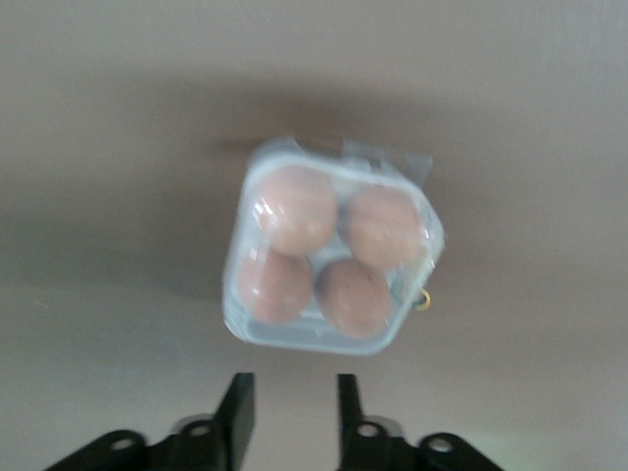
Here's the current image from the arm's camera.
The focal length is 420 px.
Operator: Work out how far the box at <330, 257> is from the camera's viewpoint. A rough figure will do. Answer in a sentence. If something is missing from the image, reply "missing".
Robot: The box at <330, 257> has a depth from the camera of 242 mm.
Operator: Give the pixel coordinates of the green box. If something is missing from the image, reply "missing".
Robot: missing
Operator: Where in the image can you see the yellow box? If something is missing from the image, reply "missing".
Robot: missing
